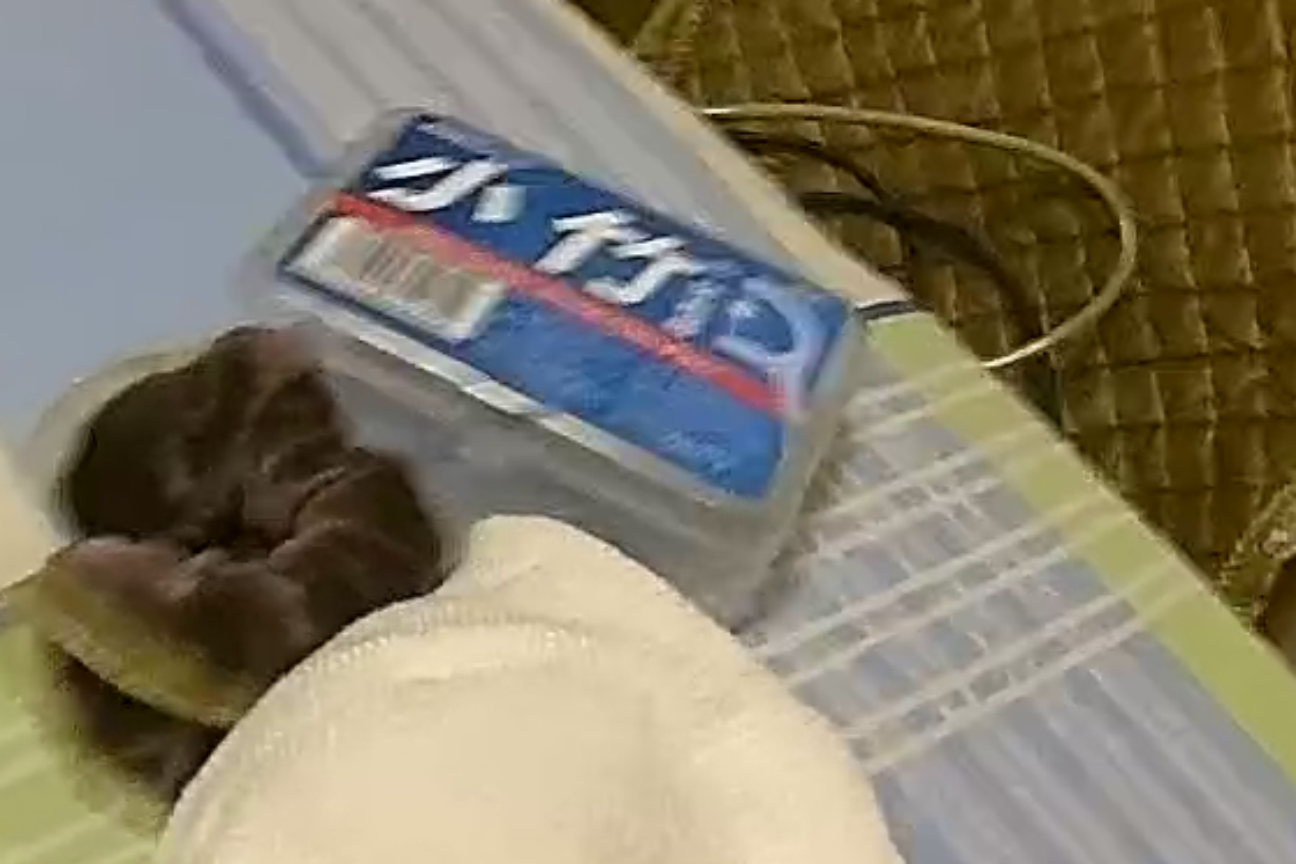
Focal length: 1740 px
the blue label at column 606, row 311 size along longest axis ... 3.0 inches
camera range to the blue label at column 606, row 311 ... 9.6 inches
